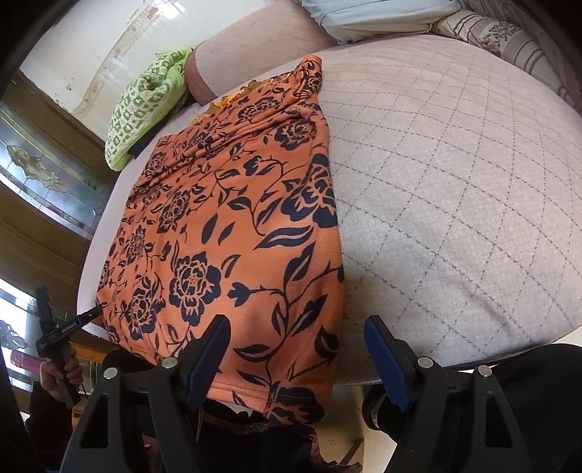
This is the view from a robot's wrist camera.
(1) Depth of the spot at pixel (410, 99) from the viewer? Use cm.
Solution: Approximately 17.7 centimeters
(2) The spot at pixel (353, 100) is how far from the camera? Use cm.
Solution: Approximately 22.0 centimeters
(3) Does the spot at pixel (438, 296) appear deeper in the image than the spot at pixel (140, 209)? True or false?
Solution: False
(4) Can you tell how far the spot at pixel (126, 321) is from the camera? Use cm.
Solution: Approximately 22.8 centimeters
